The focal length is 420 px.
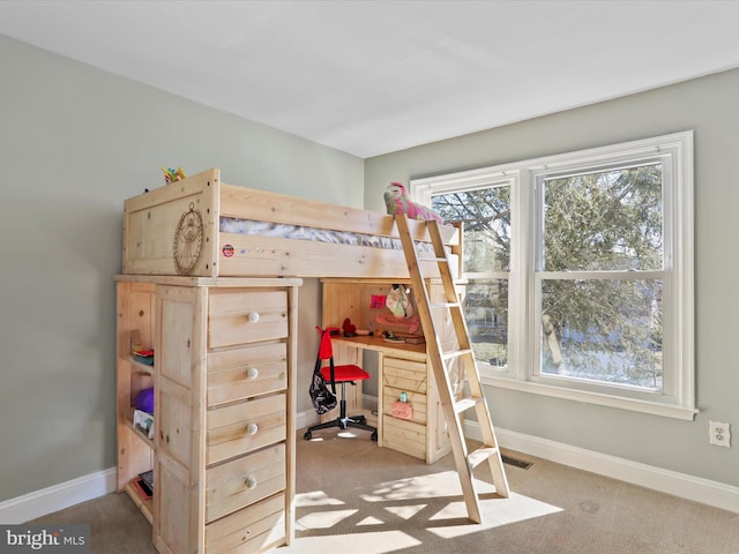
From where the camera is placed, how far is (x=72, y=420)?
2348 mm

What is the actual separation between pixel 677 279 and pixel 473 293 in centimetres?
136

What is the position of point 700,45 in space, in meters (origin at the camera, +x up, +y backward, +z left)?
(1.17, -2.11, -1.67)

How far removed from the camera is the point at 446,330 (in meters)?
3.12

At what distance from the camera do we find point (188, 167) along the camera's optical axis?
282cm

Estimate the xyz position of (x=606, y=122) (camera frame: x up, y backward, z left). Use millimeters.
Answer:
(1021, -2779, -1572)

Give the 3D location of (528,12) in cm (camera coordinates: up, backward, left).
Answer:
(118, -186, -70)

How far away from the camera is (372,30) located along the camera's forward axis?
2021mm

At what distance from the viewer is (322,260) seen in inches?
84.7

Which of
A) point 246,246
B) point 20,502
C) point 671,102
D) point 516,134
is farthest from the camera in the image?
point 516,134

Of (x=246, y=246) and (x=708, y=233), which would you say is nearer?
(x=246, y=246)

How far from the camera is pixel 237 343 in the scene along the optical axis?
1.82 metres

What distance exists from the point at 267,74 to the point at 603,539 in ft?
10.1

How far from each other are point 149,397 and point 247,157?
1798 mm

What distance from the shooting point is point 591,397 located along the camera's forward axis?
2.80 metres

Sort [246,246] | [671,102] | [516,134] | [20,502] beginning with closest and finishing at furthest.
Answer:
1. [246,246]
2. [20,502]
3. [671,102]
4. [516,134]

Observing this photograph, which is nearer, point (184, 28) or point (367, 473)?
point (184, 28)

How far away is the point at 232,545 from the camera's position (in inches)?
71.7

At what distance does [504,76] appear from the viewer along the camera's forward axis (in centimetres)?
246

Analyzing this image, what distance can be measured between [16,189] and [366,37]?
1.94 meters

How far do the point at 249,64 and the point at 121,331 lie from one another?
1.71 meters

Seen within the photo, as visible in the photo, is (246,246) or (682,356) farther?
(682,356)

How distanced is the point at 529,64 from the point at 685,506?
8.67 ft
